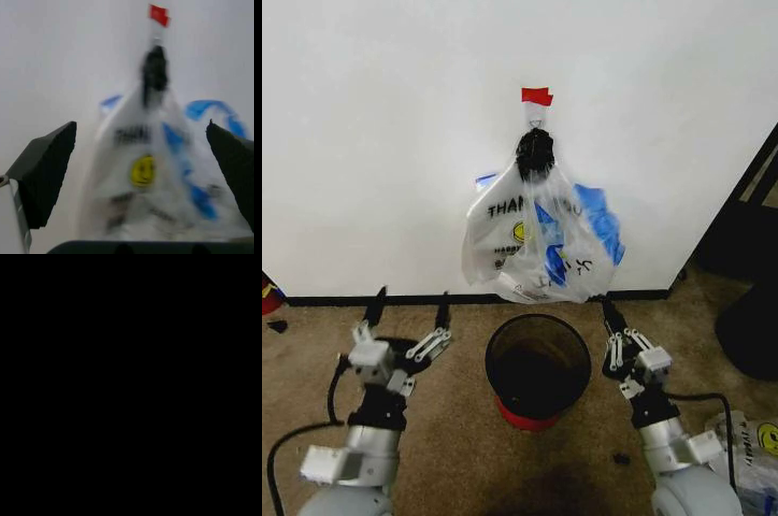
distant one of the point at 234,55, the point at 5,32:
the point at 234,55
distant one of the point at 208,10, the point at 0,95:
the point at 208,10
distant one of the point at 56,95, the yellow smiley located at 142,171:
the yellow smiley located at 142,171
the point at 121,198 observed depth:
0.467 m
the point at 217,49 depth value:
0.514 m
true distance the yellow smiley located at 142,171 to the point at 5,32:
0.396 m
